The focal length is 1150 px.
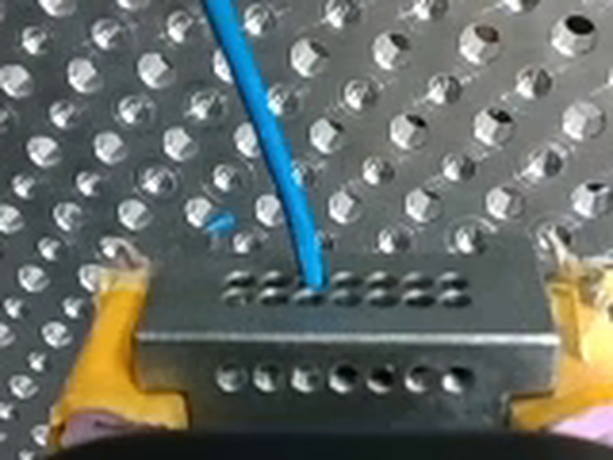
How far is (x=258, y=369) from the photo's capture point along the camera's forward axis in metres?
0.118

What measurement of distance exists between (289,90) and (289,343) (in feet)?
0.543

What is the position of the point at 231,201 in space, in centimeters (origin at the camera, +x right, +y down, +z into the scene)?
(-1.9, -0.7, 29.8)

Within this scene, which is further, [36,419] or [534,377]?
[36,419]

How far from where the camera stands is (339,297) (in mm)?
121

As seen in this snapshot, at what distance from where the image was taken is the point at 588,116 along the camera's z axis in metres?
0.255

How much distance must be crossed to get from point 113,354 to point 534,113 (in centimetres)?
15.6

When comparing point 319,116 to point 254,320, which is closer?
point 254,320

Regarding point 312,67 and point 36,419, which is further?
point 36,419

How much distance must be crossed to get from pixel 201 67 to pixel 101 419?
172 millimetres

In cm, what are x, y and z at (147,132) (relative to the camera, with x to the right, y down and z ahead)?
(-4.0, -2.5, 29.5)

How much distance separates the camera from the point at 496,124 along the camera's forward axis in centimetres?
26.5

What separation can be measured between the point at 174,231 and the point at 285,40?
0.224ft

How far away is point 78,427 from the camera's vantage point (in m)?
0.117

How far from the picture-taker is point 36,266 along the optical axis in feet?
1.091

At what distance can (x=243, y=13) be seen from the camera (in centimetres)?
26.7

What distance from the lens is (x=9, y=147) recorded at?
0.311m

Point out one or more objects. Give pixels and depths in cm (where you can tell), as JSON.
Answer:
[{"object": "metal connector", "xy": [346, 331], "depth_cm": 11.5}, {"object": "blue cable", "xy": [227, 40]}]
